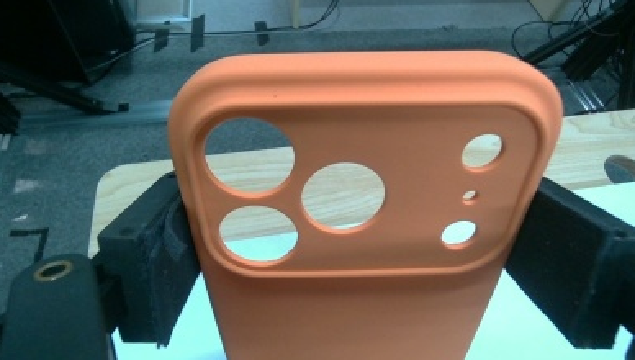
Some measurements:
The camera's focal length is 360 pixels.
closer one? the spot at pixel (329, 210) / the spot at pixel (493, 261)
The spot at pixel (493, 261).
Give the range difference of the spot at pixel (10, 180) relative to the spot at pixel (264, 236).
732 mm.
Checking: how far is the spot at pixel (347, 171) from my camera right now?
365 mm.
The spot at pixel (10, 180) from the spot at pixel (560, 61), distance?
2031 mm.
How far away from the viewer does the spot at pixel (560, 61) sit?
1476 mm.
Checking: how far is the spot at pixel (185, 28) from my camera right now?
1452 mm.
Distance from the spot at pixel (264, 236) to the spot at pixel (493, 261)?
235 mm.
